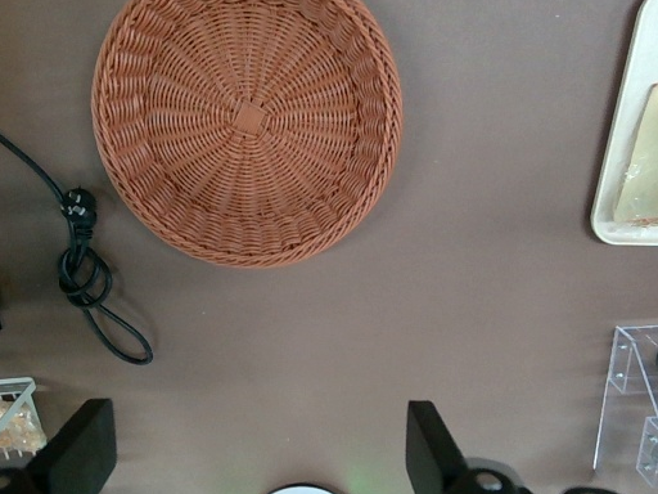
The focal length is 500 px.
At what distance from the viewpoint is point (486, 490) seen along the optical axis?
0.103 meters

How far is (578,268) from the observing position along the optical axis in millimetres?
591

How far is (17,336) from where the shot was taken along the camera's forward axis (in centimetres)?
59.4

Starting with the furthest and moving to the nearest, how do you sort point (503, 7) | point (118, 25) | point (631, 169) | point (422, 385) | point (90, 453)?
1. point (422, 385)
2. point (631, 169)
3. point (503, 7)
4. point (118, 25)
5. point (90, 453)

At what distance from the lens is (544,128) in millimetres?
534

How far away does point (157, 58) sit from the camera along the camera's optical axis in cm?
48.3

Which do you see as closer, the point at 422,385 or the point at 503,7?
the point at 503,7

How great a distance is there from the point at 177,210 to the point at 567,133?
0.418 meters

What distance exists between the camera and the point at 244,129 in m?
0.507

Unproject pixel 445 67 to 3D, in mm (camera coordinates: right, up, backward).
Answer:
(116, 181, -508)

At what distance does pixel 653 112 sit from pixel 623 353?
0.290 meters

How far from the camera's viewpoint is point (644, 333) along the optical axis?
622 millimetres

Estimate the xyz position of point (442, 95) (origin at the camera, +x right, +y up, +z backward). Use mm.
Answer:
(116, 155, -518)

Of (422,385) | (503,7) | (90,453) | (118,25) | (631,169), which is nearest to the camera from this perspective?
(90,453)

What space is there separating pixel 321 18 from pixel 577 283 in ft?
1.359

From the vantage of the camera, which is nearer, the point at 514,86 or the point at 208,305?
the point at 514,86

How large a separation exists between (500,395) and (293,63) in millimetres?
477

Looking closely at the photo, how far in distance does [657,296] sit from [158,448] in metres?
0.656

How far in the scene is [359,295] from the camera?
1.944 feet

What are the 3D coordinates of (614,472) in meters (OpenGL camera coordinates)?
(0.389, -0.308, -0.697)

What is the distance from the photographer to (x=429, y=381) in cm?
63.8

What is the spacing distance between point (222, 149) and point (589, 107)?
38.2cm

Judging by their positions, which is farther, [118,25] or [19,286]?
[19,286]
